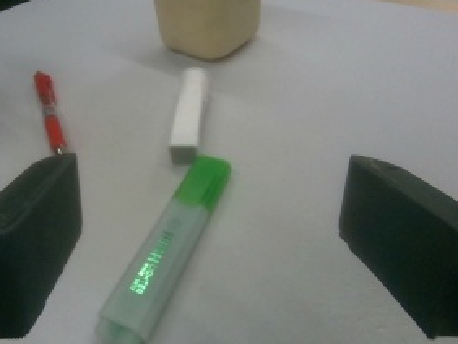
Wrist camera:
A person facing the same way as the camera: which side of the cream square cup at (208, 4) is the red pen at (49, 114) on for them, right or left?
left

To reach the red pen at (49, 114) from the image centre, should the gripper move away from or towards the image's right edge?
away from

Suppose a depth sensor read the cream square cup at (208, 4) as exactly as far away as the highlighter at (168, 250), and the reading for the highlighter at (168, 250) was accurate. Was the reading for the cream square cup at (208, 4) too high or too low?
too low

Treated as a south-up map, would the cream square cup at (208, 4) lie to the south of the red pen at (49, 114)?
yes

